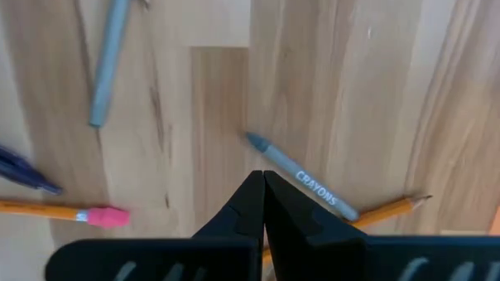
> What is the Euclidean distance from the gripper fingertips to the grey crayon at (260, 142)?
50 millimetres
